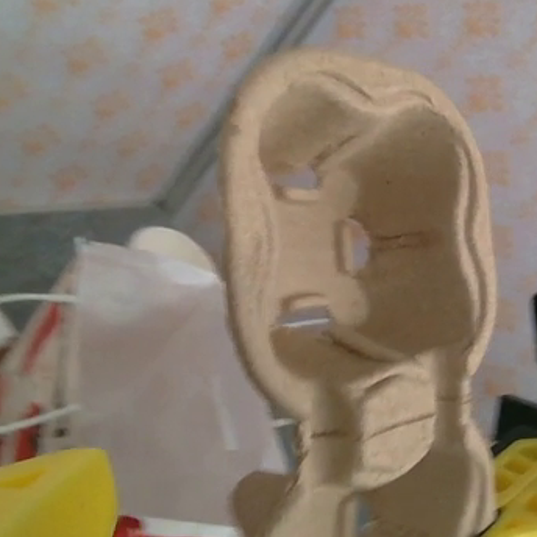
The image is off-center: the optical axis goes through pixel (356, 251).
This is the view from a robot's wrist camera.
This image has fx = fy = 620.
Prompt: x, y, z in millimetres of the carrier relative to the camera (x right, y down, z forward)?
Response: (0, 17, 222)

